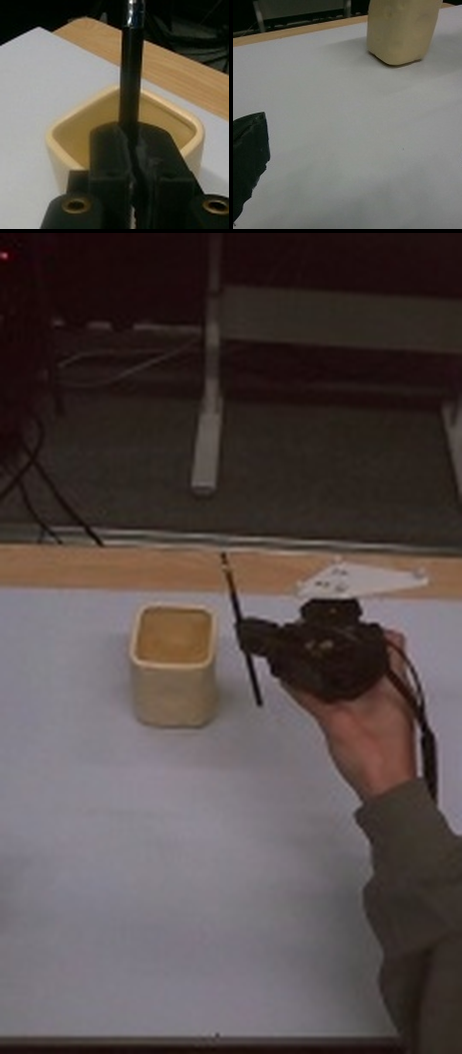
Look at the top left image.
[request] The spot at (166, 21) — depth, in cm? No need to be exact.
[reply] Somewhere near 161 cm.
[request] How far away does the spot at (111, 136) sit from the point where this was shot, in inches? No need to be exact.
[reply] It's about 4 in away.
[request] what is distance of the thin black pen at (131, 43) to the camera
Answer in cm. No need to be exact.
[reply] I'd say 10 cm.
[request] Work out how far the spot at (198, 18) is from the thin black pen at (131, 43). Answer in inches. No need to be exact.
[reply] Roughly 66 in in a straight line.
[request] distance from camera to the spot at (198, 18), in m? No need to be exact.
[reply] Roughly 1.68 m from the viewpoint.
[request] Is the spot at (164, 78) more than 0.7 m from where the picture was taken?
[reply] no
